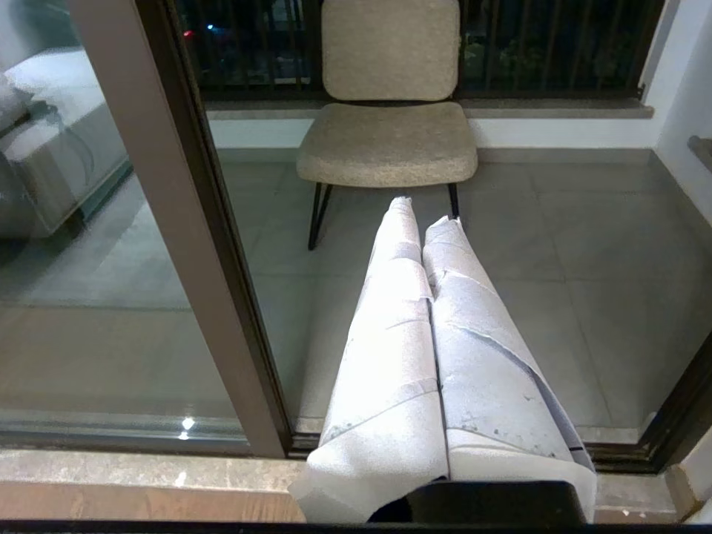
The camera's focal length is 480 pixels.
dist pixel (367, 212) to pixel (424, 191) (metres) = 0.28
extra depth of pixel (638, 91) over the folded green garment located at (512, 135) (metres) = no folded green garment visible
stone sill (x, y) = (88, 475)
